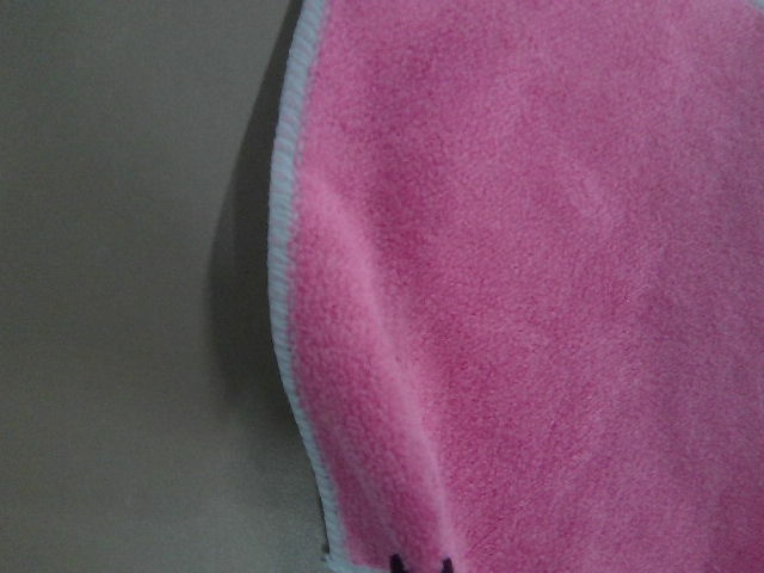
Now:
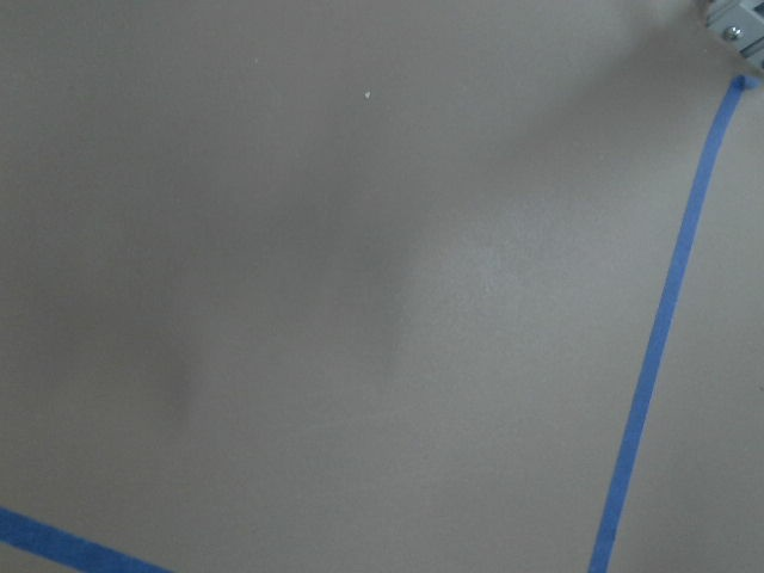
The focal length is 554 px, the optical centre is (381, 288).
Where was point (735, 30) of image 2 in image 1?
out of view
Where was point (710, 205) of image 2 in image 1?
out of view
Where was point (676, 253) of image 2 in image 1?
out of view
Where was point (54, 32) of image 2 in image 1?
out of view
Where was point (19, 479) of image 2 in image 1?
out of view
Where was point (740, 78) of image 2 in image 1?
out of view
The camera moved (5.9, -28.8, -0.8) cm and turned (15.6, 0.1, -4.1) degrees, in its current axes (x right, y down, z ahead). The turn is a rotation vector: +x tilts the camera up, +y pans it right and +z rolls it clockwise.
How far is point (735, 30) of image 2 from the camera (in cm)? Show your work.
In image 1: out of view, so can't triangulate
Estimated depth ≈ 32.3 cm
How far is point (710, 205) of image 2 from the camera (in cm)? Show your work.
In image 1: out of view, so can't triangulate
Estimated depth ≈ 31.2 cm
